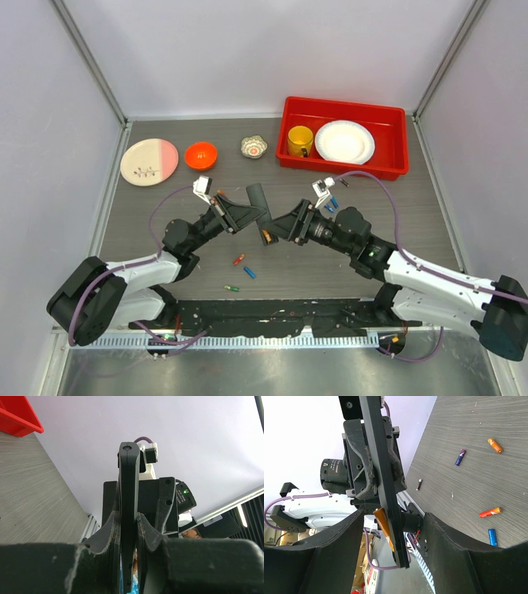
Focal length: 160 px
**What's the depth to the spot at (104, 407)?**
67 centimetres

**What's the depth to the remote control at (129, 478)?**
10 centimetres

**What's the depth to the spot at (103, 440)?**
71 centimetres

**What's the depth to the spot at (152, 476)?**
27 centimetres

